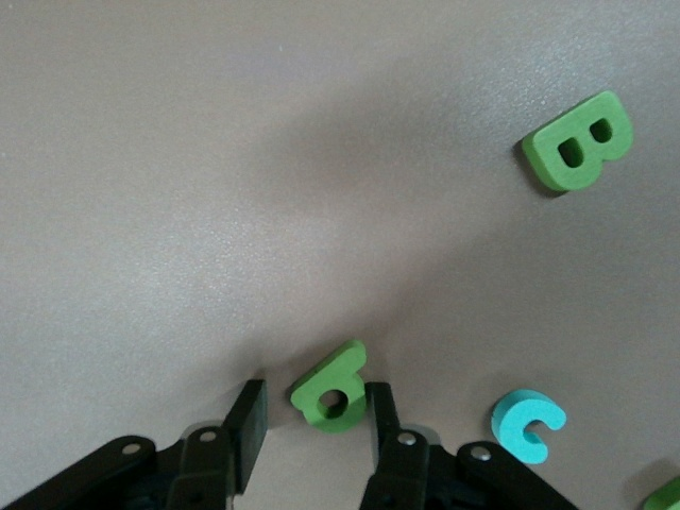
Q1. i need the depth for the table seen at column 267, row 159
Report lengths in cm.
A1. 14.5 cm

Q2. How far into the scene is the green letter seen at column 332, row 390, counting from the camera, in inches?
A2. 6.1 in

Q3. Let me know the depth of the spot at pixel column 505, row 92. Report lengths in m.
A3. 0.142 m

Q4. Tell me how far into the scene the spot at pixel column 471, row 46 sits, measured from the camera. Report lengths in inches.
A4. 5.5 in

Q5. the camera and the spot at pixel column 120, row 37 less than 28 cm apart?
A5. yes

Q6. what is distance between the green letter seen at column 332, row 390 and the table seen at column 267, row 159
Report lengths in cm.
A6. 8.8 cm

